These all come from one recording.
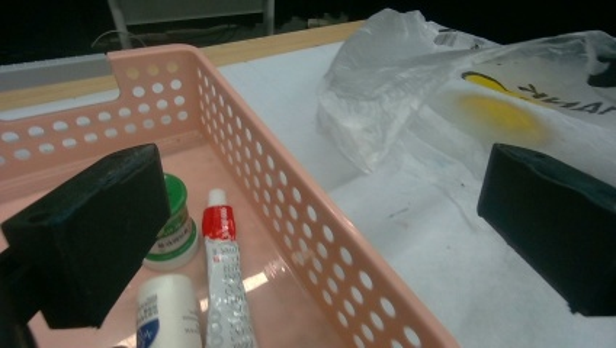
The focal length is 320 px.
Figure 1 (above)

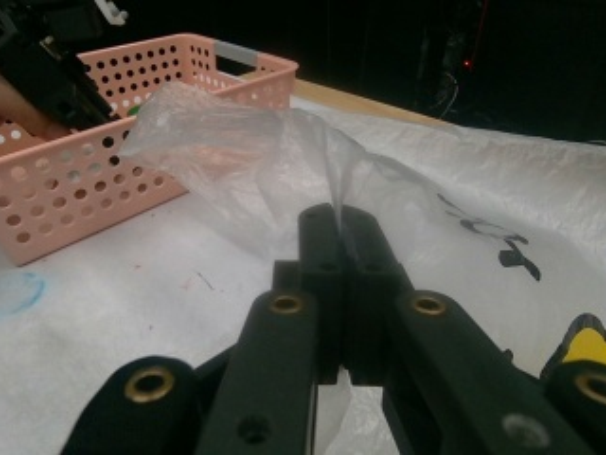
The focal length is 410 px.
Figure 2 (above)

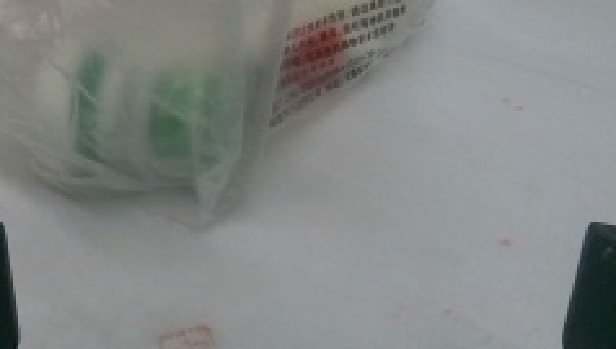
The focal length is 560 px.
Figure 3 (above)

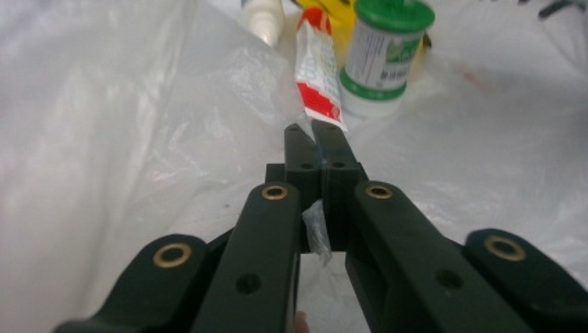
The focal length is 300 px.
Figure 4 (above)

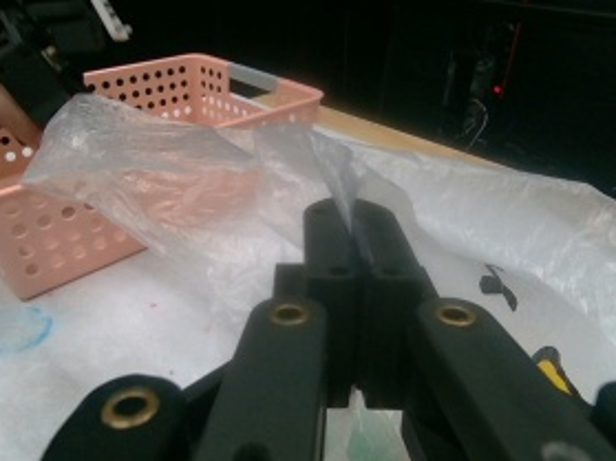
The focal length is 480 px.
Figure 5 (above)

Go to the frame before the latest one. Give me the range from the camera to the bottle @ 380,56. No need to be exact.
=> It's about 0.16 m away.
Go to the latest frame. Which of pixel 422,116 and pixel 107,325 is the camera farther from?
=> Pixel 422,116 sits farther back.
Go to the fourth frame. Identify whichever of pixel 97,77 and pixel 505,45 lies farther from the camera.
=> It would be pixel 505,45.
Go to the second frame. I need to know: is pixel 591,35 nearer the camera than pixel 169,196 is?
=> no
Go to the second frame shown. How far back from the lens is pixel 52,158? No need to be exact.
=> Somewhere near 0.27 m.
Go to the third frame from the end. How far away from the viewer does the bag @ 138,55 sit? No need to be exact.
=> Somewhere near 0.15 m.
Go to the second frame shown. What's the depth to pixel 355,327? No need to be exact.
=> Maybe 0.08 m.
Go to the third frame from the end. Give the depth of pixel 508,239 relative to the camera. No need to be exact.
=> 0.17 m.
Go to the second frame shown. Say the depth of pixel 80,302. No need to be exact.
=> 0.26 m, roughly.
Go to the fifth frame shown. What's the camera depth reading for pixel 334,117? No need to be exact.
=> Close to 0.64 m.
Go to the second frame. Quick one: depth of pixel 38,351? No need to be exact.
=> The camera is 0.23 m from pixel 38,351.
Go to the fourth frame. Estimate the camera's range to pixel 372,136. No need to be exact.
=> Roughly 0.17 m from the viewpoint.
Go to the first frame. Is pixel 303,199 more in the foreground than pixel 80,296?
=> no
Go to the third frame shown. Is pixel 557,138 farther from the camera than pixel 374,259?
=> yes
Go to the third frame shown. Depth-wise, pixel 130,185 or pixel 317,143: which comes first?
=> Pixel 130,185 is nearer.
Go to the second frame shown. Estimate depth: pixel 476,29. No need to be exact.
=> That's 1.72 m.
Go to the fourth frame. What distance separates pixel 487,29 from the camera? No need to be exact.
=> I'd estimate 0.27 m.
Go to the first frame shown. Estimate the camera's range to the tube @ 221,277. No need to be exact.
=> I'd say 0.19 m.
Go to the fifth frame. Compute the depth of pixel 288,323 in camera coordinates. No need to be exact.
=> The depth is 0.07 m.
